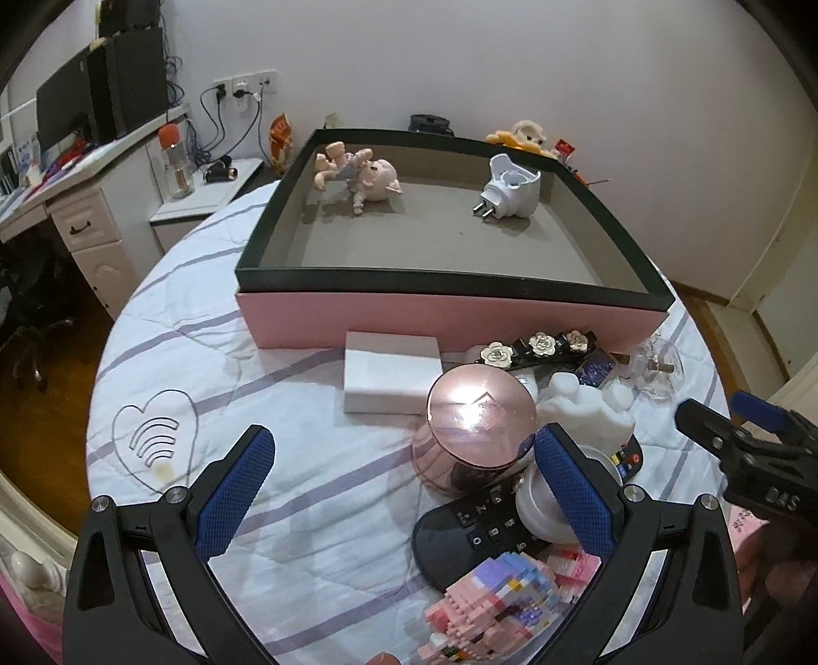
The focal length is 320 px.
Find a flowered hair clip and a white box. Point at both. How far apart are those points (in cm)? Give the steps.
Flowered hair clip: at (537, 348), depth ≈ 15.7 cm
White box: at (391, 371), depth ≈ 15.2 cm
Difference across the image ≈ 7.8 cm
Depth difference = 15.7 - 15.2 = 0.5 cm
Distance = sqrt(difference across the image^2 + depth difference^2) = sqrt(7.8^2 + 0.5^2) = 7.8 cm
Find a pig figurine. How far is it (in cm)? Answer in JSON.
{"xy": [363, 177], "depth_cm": 24.7}
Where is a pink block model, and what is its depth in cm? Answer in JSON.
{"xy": [501, 599], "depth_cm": 7.9}
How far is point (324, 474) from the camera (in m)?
0.134
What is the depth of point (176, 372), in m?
0.152
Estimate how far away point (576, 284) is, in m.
0.150
